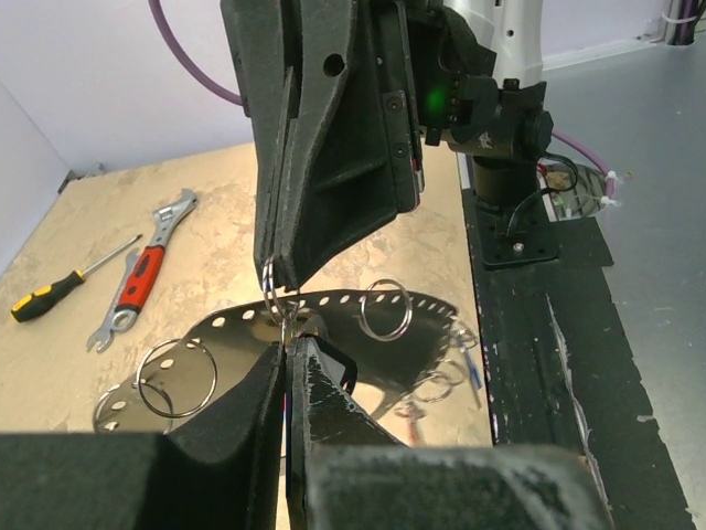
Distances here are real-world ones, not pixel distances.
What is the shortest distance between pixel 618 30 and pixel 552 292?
0.455 m

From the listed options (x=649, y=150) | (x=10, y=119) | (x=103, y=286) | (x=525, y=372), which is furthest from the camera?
(x=10, y=119)

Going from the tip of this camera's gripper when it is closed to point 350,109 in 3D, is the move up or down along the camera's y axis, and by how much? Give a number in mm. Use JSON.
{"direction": "up", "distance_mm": 86}

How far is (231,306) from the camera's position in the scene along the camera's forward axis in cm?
53.6

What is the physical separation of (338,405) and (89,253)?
705 mm

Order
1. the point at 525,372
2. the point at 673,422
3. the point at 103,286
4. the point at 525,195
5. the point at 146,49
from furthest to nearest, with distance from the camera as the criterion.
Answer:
the point at 146,49 > the point at 103,286 > the point at 525,195 > the point at 525,372 > the point at 673,422

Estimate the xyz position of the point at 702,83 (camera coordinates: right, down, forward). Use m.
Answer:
(0.408, -0.213, 0.583)

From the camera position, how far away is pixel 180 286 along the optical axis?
58.0 centimetres

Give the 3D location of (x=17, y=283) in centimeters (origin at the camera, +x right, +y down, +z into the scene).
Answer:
(-51.0, 2.7, 67.9)

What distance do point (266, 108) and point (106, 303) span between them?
52.6 cm

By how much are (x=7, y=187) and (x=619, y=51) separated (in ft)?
3.189

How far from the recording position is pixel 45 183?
84.3cm

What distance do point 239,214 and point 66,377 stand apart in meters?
0.294

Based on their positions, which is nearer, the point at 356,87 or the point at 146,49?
the point at 356,87

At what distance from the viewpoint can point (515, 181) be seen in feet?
1.567

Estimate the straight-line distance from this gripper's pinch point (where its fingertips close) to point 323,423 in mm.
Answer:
61

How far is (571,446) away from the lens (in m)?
0.352

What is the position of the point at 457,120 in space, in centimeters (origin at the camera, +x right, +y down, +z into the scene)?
(6.5, -9.0, 30.3)

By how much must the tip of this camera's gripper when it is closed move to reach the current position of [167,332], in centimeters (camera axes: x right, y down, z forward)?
(-19.7, 5.3, 38.5)

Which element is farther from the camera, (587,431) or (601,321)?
(601,321)

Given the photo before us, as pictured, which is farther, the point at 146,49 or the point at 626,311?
the point at 146,49

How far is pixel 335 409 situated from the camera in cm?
9.6

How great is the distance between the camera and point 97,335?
554 millimetres

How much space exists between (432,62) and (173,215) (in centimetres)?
49.6

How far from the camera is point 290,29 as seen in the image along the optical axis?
0.173 metres

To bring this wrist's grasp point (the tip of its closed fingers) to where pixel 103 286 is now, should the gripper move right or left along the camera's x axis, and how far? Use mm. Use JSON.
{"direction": "left", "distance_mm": 321}

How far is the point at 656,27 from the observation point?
26.17 inches
